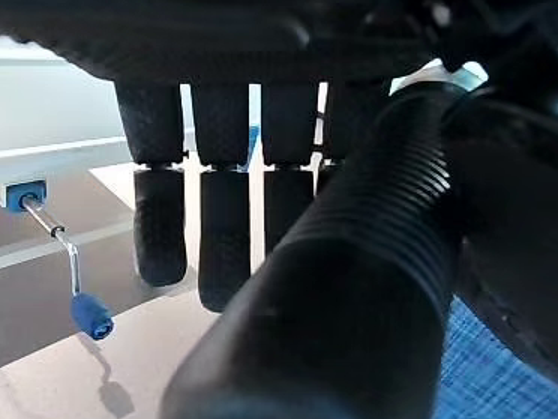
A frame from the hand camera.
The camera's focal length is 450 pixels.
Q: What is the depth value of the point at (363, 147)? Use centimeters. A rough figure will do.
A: It's 9 cm away.
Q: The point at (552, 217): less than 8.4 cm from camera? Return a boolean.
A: True
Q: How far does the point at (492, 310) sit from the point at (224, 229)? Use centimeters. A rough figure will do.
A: 8 cm
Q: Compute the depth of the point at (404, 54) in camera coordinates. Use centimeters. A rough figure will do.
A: Around 7 cm.
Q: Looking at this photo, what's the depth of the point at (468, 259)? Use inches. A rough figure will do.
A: Looks like 3 in.
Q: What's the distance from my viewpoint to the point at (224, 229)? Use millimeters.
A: The depth is 135 mm.
